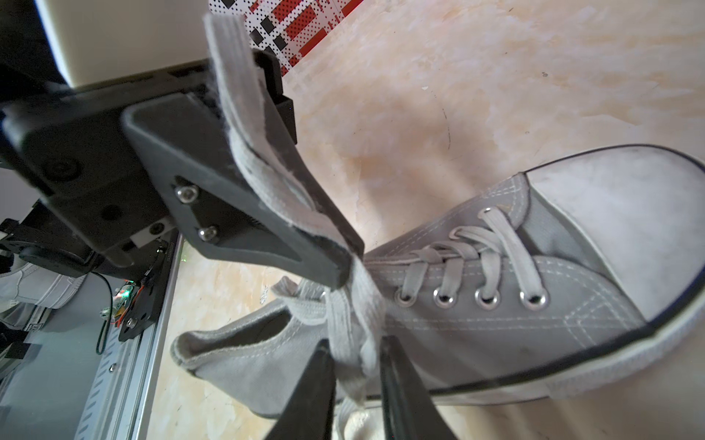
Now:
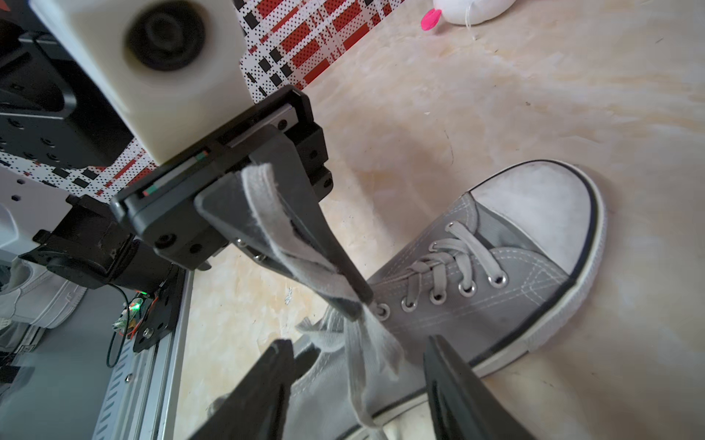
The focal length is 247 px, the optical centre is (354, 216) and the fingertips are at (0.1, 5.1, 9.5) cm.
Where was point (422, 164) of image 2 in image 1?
[414, 149]
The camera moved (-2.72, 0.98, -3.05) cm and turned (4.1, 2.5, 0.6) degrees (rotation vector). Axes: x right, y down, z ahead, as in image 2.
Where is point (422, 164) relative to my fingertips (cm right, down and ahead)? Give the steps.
In image 1: (414, 149)
Lens distortion: small
Without the rotation = (414, 149) rotated by (-4.1, -2.5, -0.6) degrees = (401, 168)
Parallax in x = 401 − 422 = -21 px
Pixels from centre = 401 − 354 = 47 px
Depth = (focal length × move right − pixels from centre × move ahead) / parallax = (247 × (-2.72) − 47 × (-3.05)) / (-21) = (-671.84 − (-143.35)) / (-21) = -528.49 / (-21) = 25.2 cm
Right of the camera ≈ 7.0 cm
Down from the camera ≈ -5.0 cm
From the fingertips = (right, down, depth) − fingertips = (7.0, -5.0, 25.2) − (0.1, 5.1, 9.5) = (6.9, -10.1, 15.7) cm
Would closing now pinch that exact spot? no
